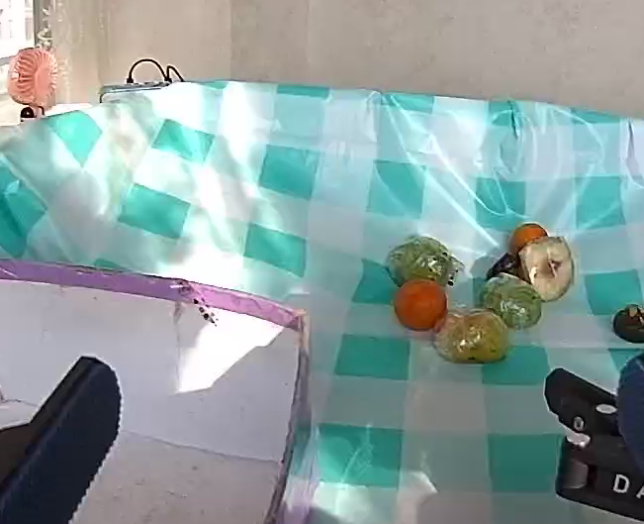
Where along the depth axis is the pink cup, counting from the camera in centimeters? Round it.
This image doesn't seem to have a pink cup in it.
Which is closest to the camera between the spot at [283, 374] and the spot at [28, 498]?
the spot at [28, 498]
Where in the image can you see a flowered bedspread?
I don't see any flowered bedspread in this image.
Point to the pink fan, then give the depth in centimeters.
[38, 80], 84 cm
Please tell me the depth of the spot at [90, 332] as seen from the camera. In centimeters, please. Round it.
37 cm
